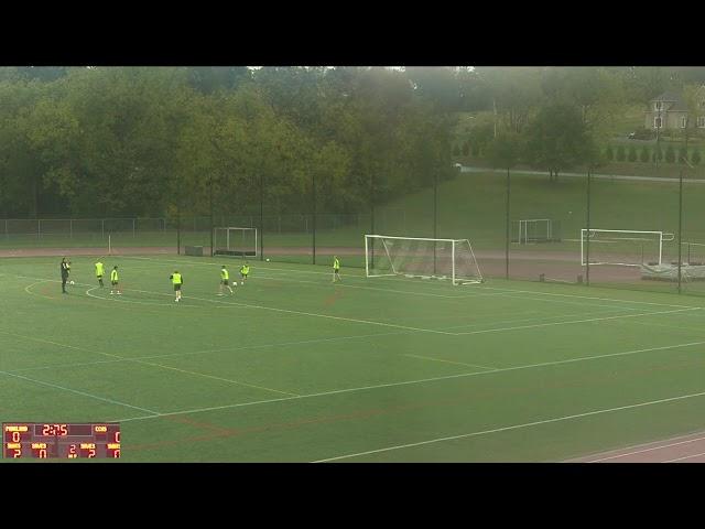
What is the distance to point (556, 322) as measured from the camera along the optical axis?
1179 inches

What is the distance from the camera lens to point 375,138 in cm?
7106

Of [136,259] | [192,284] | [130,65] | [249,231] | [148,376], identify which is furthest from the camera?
[249,231]

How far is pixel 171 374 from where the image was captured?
71.1 ft

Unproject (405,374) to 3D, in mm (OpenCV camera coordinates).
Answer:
(1089, 2235, 21969)

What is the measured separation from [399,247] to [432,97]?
2583 cm

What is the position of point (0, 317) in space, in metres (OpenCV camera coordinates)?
(-9.94, 1.51, 30.44)

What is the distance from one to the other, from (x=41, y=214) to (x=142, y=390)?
50.4 m

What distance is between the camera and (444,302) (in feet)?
113

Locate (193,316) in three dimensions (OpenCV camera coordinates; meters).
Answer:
(-4.57, 1.50, 30.92)

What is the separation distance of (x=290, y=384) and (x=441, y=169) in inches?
2078

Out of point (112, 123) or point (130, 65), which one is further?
point (112, 123)

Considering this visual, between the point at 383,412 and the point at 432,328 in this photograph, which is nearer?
the point at 383,412

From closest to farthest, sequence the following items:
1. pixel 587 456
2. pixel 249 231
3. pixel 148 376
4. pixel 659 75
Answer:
pixel 587 456 → pixel 148 376 → pixel 249 231 → pixel 659 75

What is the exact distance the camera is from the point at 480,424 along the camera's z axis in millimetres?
17016

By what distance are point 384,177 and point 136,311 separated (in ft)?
126

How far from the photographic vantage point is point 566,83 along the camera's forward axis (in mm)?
78188

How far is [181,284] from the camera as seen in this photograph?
1430 inches

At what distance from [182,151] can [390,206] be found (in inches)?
542

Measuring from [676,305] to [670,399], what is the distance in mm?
15026

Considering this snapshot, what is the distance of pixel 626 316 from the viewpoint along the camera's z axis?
31203 millimetres

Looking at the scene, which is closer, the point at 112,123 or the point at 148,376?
the point at 148,376

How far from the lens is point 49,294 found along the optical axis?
3656 centimetres
